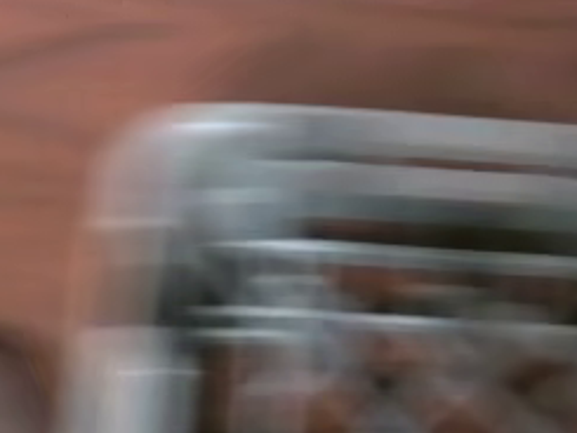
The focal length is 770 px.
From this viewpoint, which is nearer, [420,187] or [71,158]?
[420,187]

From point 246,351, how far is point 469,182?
0.104 m

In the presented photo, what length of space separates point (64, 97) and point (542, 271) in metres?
0.215

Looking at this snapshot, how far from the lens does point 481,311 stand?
0.289 m

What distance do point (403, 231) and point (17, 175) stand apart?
165 mm

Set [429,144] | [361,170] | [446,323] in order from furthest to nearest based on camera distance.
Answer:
[446,323], [361,170], [429,144]

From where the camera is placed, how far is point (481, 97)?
33.7 centimetres

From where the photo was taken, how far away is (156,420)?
7.66 inches

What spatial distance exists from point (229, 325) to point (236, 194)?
6.2 cm

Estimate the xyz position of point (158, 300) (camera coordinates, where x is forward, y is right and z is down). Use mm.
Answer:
(212, -36, 23)

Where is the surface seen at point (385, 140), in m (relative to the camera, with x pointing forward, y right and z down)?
(0.227, 0.029, -0.022)

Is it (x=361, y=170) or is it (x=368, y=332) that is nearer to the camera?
(x=361, y=170)

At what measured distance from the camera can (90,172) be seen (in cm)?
33.1

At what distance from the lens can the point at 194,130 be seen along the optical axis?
0.225 metres

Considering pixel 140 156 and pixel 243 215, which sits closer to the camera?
pixel 243 215

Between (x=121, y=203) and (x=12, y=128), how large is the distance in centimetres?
6.0

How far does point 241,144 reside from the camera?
229 mm

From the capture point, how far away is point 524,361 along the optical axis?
11.12 inches

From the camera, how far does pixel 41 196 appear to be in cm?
32.7

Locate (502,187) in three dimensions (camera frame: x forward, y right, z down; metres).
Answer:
(0.257, 0.072, -0.010)

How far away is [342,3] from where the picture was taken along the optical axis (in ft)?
1.170

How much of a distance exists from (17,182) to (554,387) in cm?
23.4

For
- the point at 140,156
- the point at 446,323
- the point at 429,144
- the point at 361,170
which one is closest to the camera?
the point at 429,144
